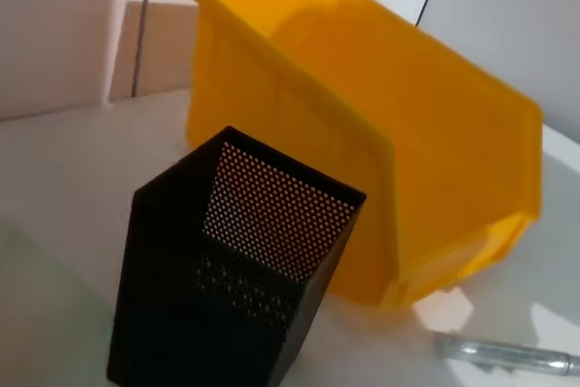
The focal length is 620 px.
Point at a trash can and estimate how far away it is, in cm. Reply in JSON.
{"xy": [382, 150], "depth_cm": 29.5}
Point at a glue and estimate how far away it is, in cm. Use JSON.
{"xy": [524, 357], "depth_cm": 36.0}
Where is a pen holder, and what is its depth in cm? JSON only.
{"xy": [227, 313], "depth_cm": 23.6}
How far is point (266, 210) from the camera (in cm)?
29.3
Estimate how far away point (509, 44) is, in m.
0.697
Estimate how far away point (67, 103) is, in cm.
44.1
